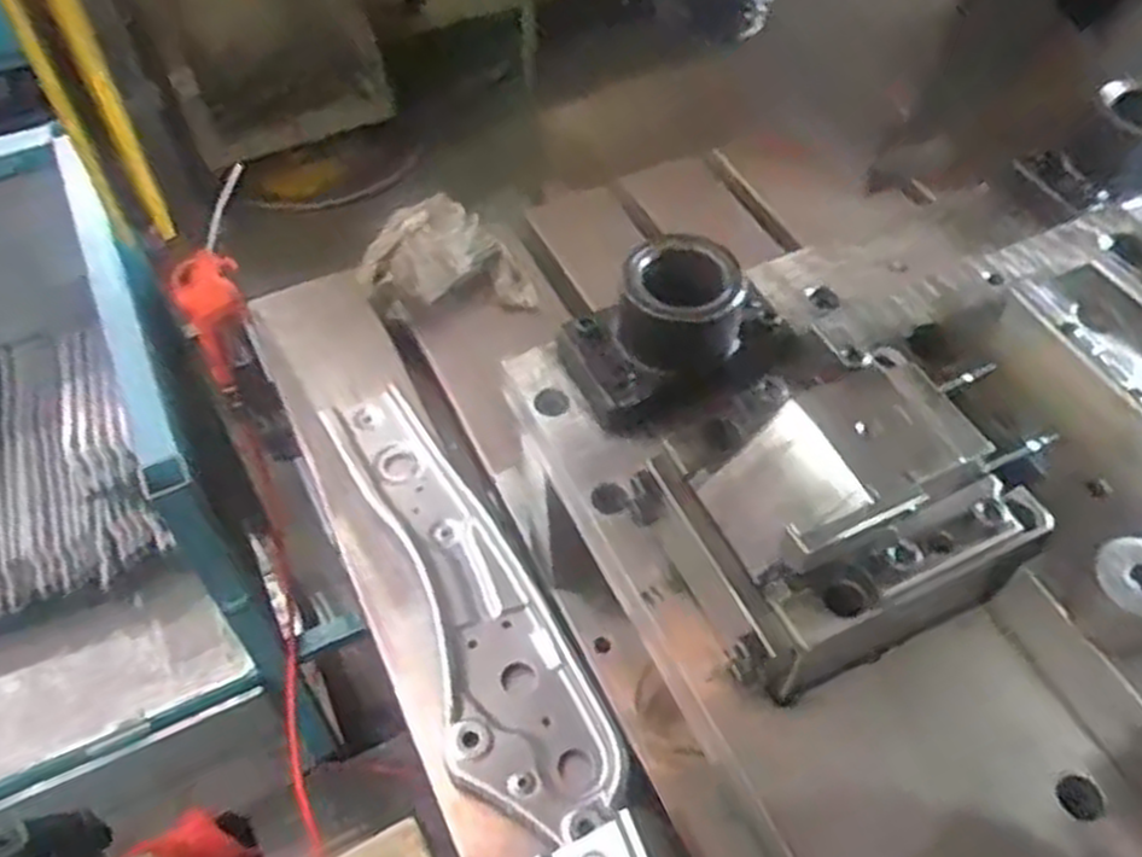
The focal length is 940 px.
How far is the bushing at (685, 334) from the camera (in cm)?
55.8
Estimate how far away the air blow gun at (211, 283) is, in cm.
96.1
